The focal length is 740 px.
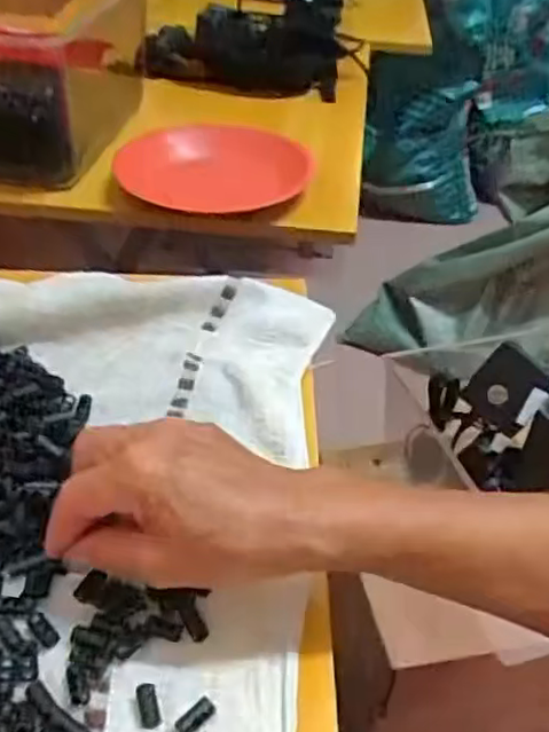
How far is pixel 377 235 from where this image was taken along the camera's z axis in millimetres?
1700

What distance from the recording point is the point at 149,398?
0.50 m

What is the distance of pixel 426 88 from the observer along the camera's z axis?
4.928 ft

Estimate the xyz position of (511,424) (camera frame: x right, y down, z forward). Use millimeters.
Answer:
(246, 61, 762)

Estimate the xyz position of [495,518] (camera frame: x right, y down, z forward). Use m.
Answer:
(0.105, 0.072, 0.348)

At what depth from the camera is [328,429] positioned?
1.37 m

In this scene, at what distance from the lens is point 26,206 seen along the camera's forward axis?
70.9 cm

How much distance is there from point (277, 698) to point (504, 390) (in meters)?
0.50

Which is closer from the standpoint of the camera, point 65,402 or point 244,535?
point 244,535

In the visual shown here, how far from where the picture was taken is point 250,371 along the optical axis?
528 mm

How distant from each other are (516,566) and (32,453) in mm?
270

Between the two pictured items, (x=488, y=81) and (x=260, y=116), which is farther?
(x=488, y=81)

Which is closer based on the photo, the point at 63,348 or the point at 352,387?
the point at 63,348

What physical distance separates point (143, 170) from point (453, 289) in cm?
64.2

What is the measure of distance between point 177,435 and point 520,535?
0.17 meters

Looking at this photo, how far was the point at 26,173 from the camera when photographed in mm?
744

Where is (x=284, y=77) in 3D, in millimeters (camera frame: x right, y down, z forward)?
(14, -400, 1038)

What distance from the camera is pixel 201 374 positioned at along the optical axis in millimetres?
519

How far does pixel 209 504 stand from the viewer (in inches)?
12.68

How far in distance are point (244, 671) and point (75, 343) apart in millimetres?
278

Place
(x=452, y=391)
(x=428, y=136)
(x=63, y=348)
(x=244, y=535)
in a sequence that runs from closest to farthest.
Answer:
(x=244, y=535) < (x=63, y=348) < (x=452, y=391) < (x=428, y=136)

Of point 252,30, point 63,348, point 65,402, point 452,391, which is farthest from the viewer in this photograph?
point 252,30

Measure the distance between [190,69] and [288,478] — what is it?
0.84m
